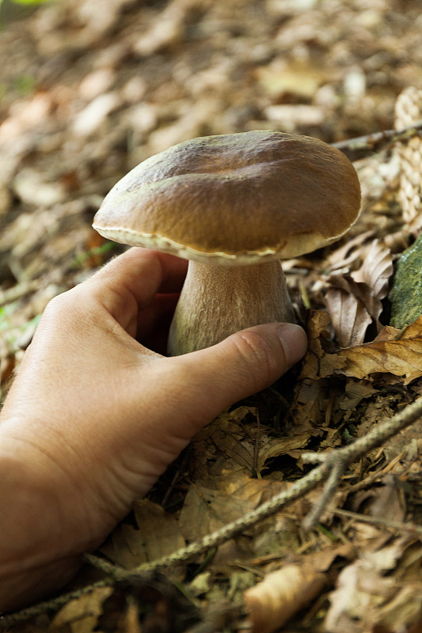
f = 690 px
Question: how far away is the mushroom stem from the camera in this shot
[cm]
Answer: 36.2 centimetres

Question: how far away is the brown mushroom cap from the camera in this shot
[cm]
Answer: 29.7 centimetres

Question: how far away is the surface at [404, 486] from the camera in this shot
[cm]
Answer: 28.2 centimetres

